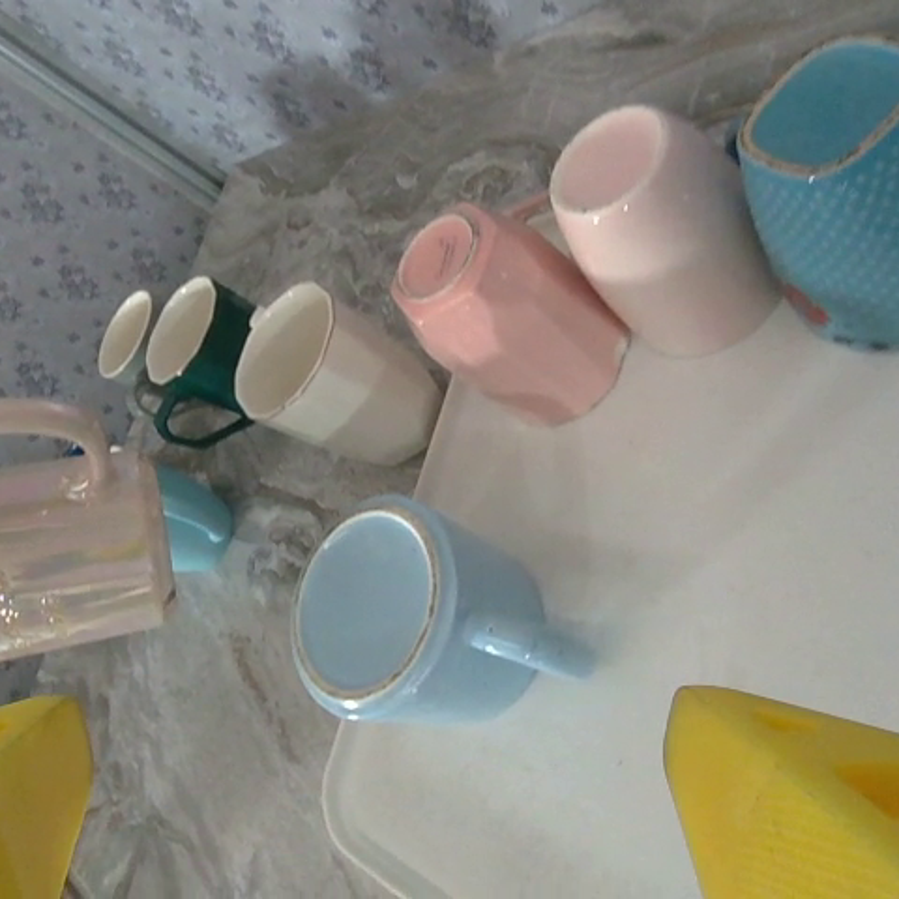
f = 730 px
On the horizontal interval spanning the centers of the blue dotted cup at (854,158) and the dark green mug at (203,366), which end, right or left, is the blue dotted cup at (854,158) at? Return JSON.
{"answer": "right"}

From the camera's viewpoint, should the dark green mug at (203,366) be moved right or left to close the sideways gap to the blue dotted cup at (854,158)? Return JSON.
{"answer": "right"}

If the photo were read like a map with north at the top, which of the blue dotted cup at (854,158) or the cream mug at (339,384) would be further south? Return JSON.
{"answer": "the cream mug"}

